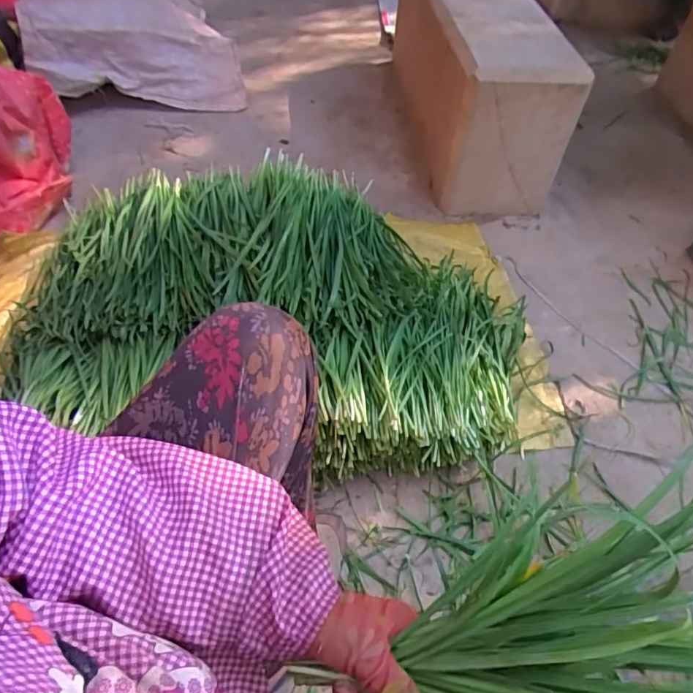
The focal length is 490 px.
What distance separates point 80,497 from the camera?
34.2 cm

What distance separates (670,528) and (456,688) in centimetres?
17.1

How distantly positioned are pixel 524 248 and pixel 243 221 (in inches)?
24.25

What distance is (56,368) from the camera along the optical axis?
67.4cm

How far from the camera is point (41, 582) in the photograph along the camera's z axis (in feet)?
1.04

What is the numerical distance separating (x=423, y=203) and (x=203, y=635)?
1006mm

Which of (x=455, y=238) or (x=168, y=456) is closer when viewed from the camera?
(x=168, y=456)

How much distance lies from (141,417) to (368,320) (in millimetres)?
405

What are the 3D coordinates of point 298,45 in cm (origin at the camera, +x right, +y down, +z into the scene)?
(-13.6, -85.9, 143.8)

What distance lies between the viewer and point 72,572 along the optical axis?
32.7 cm

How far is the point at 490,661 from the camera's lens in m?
0.30

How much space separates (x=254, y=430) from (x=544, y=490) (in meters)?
0.54

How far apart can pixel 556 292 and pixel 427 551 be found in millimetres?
594

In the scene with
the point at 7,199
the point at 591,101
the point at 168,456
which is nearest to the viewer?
the point at 168,456

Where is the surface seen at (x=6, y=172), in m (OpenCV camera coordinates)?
(-0.631, -0.323, 0.944)

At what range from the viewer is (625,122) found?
1.33 metres

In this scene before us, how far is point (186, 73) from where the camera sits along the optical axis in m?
1.22

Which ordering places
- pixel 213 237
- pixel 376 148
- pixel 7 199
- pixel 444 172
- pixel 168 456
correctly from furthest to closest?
pixel 376 148 > pixel 444 172 > pixel 7 199 > pixel 213 237 > pixel 168 456

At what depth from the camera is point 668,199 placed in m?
1.16

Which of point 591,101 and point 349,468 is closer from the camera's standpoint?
point 349,468

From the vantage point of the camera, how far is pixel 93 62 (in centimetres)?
118.7

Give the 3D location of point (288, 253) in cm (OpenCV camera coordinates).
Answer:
(-9.2, -14.7, 79.1)

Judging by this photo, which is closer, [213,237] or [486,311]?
[213,237]
